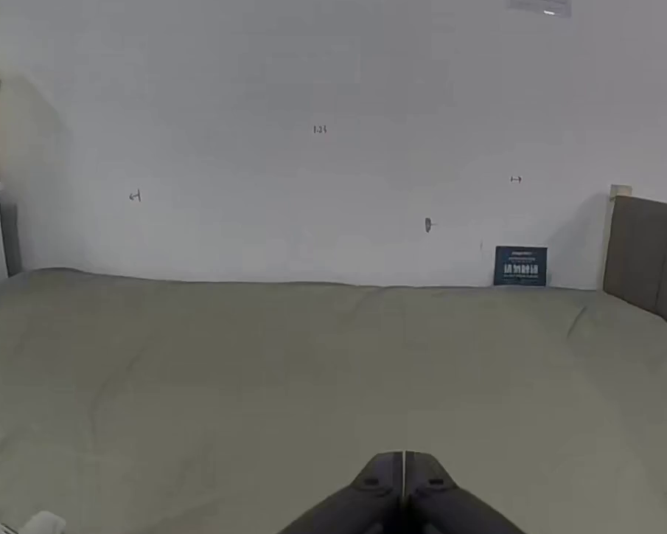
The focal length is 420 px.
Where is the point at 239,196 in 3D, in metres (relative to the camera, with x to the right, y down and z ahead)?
(-0.299, -0.218, 1.291)

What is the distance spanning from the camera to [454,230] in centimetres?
124.5

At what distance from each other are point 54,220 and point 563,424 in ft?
5.593

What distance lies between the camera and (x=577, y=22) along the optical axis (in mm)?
1042

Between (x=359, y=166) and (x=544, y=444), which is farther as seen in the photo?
(x=359, y=166)

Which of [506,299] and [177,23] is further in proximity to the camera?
[177,23]

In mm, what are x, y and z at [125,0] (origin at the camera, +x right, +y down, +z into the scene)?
(-766, -911, 1178)

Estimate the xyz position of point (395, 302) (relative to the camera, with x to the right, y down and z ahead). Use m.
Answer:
(0.159, 0.091, 1.073)

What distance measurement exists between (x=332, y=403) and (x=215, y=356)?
0.883 feet

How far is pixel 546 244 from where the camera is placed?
1.220 meters

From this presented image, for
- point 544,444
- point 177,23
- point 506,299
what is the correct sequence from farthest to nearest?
point 177,23 → point 506,299 → point 544,444

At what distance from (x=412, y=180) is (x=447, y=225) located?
0.175 meters

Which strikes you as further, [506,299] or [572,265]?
[572,265]

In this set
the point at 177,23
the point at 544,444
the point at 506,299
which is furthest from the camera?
the point at 177,23

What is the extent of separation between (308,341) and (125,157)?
962 millimetres

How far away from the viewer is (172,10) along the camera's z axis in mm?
1174

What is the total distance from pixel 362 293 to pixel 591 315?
1.991 ft

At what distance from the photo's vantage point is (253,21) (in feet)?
3.814

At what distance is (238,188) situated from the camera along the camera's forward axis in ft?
4.220

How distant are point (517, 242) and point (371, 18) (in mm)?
835

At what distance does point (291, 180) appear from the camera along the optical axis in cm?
126.3

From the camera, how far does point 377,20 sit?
3.695ft

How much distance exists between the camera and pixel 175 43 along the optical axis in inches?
47.26
